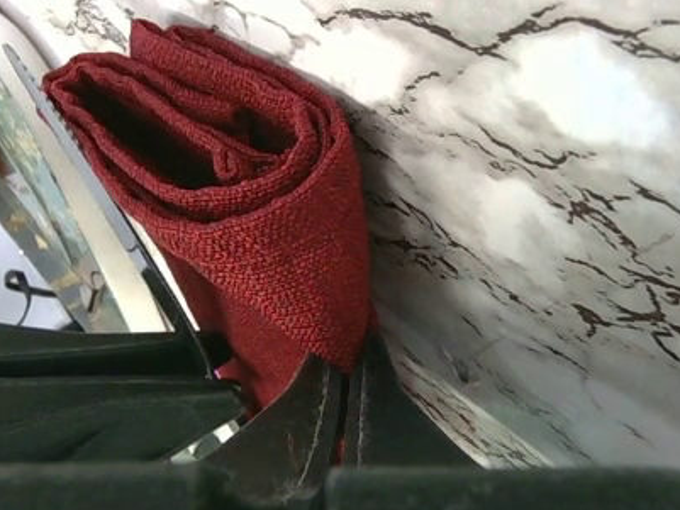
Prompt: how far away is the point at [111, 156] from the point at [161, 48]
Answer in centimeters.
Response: 2.6 cm

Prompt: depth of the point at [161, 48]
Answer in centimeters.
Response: 13.2 cm

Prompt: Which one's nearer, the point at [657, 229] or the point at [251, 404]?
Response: the point at [657, 229]

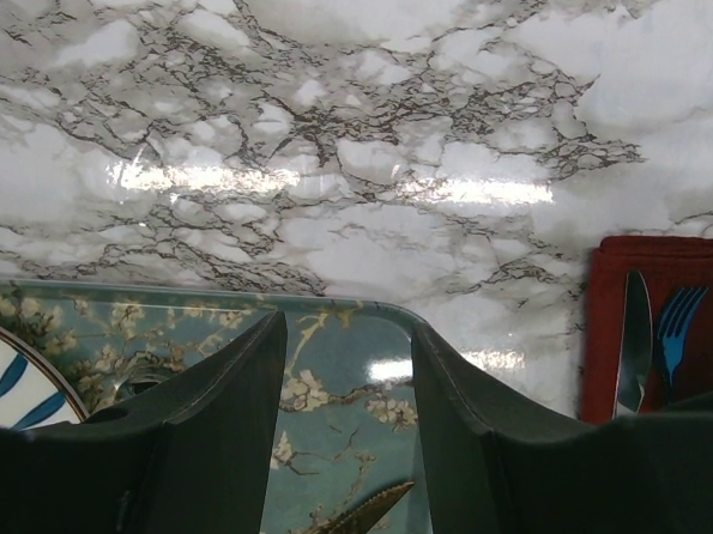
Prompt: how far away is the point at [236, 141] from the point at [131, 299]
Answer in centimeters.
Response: 10.0 cm

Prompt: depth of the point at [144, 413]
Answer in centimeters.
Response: 7.7 cm

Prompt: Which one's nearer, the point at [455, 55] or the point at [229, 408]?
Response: the point at [229, 408]

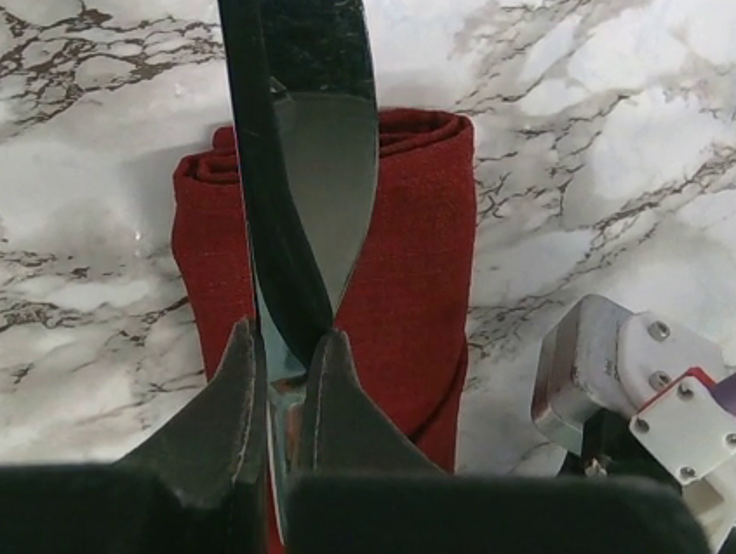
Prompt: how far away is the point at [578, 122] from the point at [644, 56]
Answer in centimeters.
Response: 3.6 cm

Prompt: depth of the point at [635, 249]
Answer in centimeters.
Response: 29.3 cm

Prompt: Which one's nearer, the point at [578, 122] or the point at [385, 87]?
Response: the point at [385, 87]

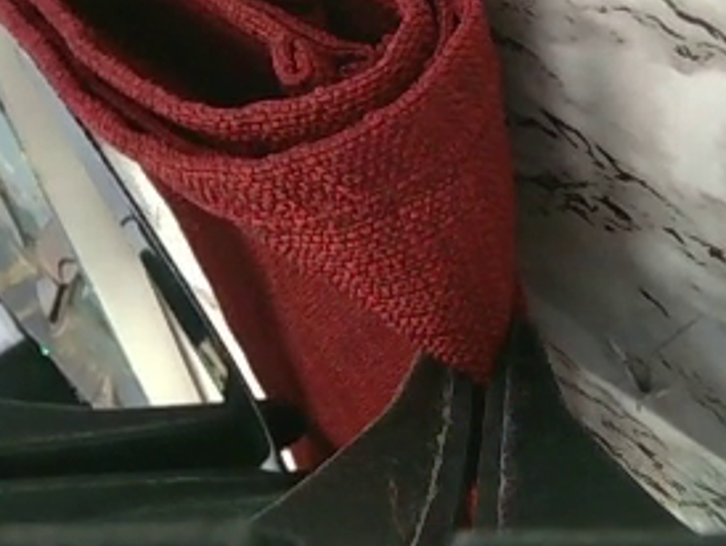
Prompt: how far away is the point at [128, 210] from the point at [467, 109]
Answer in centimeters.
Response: 22.7 cm

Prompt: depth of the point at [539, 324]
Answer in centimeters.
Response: 15.2 cm

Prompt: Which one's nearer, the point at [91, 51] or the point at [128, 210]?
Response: the point at [91, 51]

